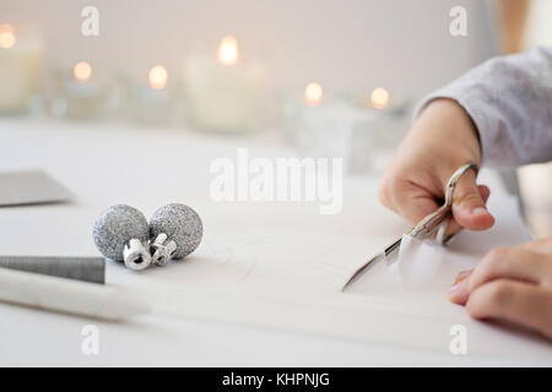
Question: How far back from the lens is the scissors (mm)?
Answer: 614

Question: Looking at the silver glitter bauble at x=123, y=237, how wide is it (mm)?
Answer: 28

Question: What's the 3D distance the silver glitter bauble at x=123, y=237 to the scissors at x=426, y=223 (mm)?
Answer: 166

